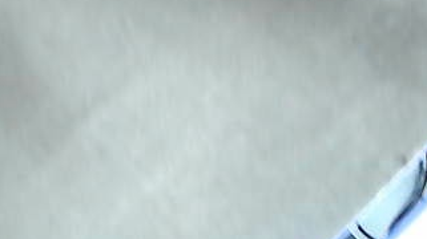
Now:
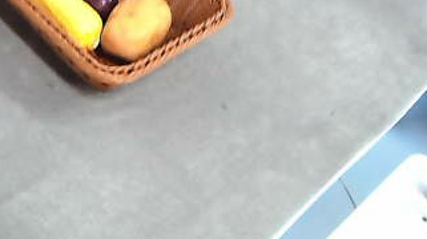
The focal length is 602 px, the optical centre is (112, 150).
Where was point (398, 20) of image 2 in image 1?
out of view
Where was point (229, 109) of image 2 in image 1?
out of view
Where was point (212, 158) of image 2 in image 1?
[352, 32]
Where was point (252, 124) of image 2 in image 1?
out of view
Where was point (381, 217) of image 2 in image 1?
out of view
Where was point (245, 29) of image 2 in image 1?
out of view
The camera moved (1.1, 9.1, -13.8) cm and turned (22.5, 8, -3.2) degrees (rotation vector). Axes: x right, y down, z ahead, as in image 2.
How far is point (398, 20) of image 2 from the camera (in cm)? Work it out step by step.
In image 1: out of view, so can't triangulate
Depth: about 75.8 cm
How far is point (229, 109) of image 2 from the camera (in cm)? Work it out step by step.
In image 1: out of view, so can't triangulate
Depth: about 62.4 cm
